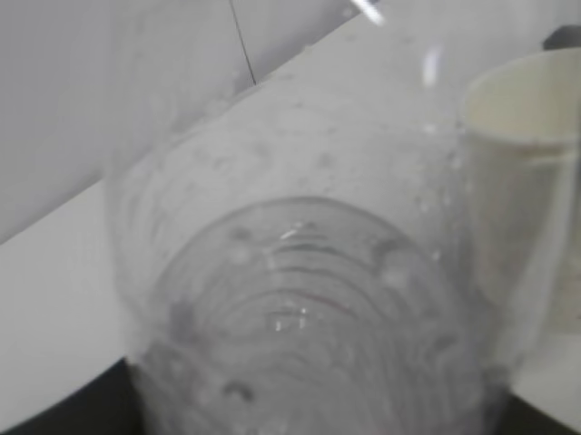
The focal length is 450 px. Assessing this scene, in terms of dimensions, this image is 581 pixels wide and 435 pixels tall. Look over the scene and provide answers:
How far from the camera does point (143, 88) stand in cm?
43.0

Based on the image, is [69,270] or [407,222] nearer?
[407,222]

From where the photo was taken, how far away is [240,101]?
50.0 centimetres

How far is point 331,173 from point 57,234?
0.230 m

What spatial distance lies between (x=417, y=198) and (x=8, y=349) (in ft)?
0.909

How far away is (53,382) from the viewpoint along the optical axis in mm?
253

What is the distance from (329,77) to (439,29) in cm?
15.1

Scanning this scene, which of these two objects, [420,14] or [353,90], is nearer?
[353,90]

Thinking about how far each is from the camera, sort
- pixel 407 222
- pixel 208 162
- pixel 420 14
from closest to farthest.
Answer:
pixel 407 222 < pixel 208 162 < pixel 420 14

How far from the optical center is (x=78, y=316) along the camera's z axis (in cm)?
28.9

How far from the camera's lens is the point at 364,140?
0.378 metres

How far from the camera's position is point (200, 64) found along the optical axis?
1.535 feet

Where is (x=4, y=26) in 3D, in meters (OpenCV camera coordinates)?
(-0.214, -0.132, 0.337)

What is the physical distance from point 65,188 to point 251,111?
19.3 cm

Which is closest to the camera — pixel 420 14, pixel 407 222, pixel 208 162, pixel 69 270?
pixel 407 222

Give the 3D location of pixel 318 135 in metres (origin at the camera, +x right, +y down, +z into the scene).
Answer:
(0.025, -0.061, 0.401)

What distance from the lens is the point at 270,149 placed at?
40.0 centimetres

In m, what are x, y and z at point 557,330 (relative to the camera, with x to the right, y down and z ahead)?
(0.125, 0.060, 0.210)

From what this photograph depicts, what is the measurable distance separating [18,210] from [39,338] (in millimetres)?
147

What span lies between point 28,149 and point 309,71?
302mm

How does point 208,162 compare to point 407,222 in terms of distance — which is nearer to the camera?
point 407,222

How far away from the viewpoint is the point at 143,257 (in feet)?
1.052

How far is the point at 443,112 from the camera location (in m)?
0.386
